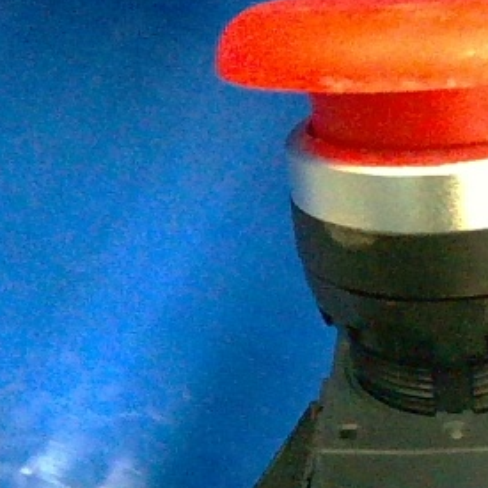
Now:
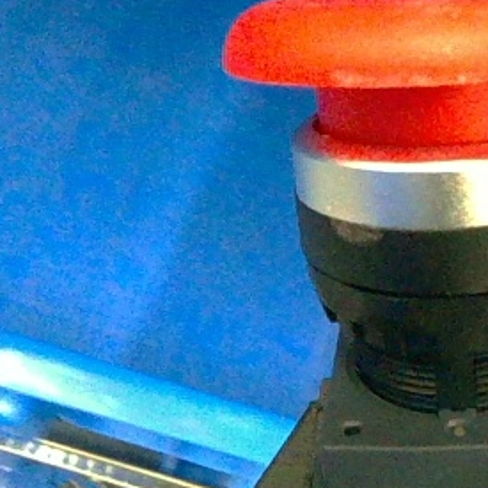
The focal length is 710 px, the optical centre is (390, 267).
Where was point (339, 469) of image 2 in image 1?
on the gripper
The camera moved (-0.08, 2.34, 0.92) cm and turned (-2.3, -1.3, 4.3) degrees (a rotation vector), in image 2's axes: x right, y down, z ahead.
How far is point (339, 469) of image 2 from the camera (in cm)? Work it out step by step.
In image 1: it moves with the camera, so can't triangulate
Depth ≈ 7.5 cm
